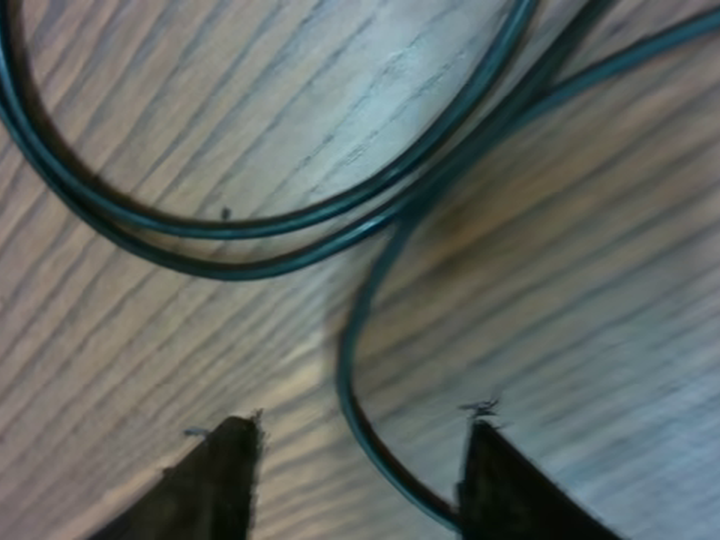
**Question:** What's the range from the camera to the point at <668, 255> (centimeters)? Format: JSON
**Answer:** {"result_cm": 11.3}

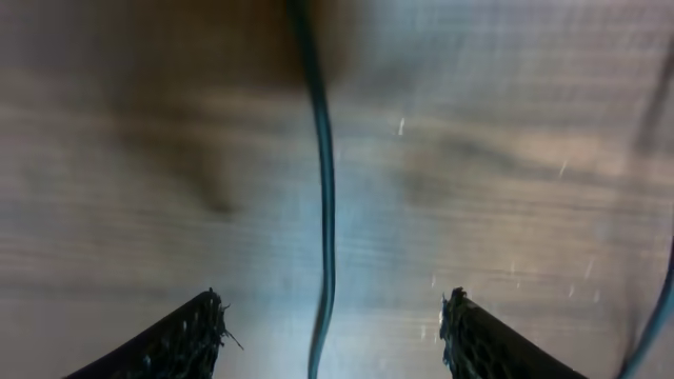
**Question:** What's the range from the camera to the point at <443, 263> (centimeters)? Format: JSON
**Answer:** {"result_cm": 12.5}

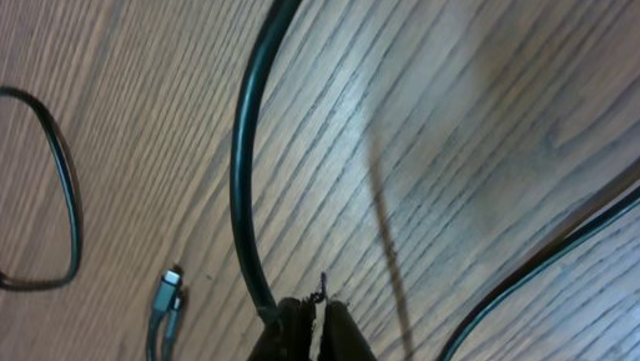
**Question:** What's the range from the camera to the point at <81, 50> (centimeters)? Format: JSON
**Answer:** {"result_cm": 21.3}

